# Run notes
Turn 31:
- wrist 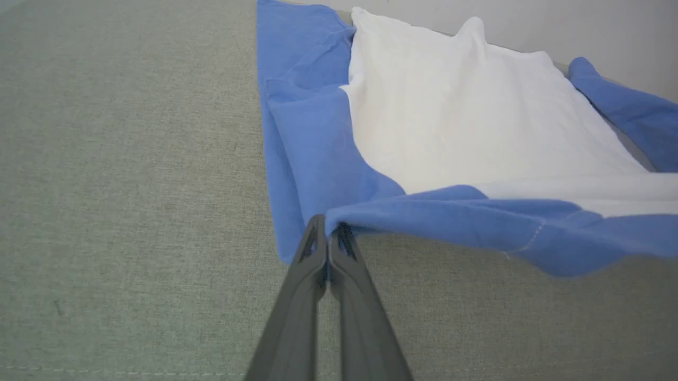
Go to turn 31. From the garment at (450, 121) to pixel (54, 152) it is 34 centimetres.
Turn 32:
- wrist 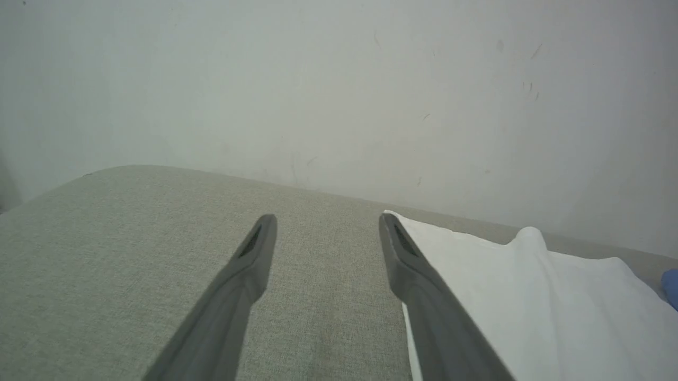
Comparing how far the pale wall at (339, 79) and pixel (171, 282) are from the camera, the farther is the pale wall at (339, 79).
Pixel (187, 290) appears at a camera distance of 21 centimetres.
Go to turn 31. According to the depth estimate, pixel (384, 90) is 27 centimetres from the camera.
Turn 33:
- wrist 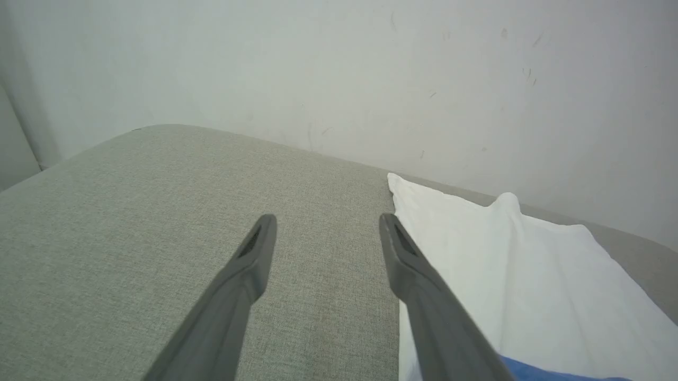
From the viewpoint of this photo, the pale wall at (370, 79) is 54 centimetres away.
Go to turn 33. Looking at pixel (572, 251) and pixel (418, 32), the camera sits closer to pixel (572, 251).
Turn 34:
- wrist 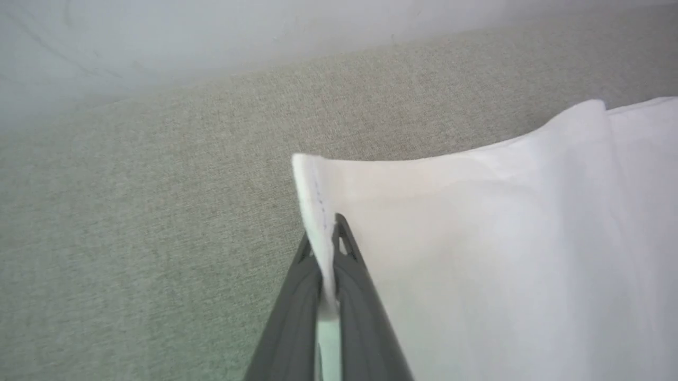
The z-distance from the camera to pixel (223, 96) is 19 centimetres.
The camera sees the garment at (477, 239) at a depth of 14 centimetres.
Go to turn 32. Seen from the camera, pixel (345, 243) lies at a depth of 29 centimetres.
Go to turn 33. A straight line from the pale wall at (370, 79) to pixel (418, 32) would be 12 centimetres long.
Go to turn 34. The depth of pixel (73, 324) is 13 centimetres.
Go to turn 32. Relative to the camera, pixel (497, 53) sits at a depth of 43 centimetres.
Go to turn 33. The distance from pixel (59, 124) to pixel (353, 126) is 86 centimetres.
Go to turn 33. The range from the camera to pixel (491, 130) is 56 centimetres.
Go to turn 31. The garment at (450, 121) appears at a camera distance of 26 centimetres.
